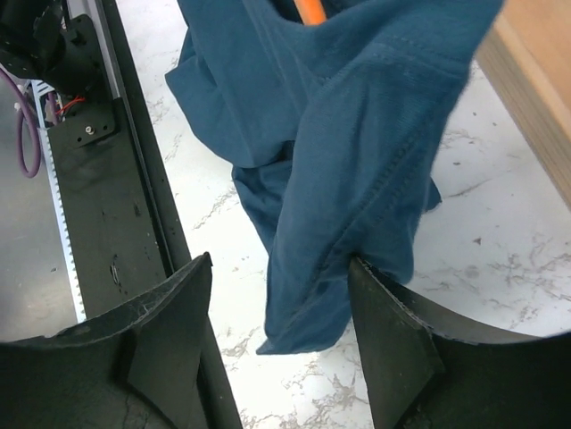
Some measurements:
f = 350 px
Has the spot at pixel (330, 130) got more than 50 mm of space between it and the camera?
yes
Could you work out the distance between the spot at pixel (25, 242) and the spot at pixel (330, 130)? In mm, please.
around 511 mm
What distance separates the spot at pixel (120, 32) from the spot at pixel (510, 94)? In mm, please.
around 511 mm
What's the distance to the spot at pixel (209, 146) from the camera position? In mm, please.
around 388 mm
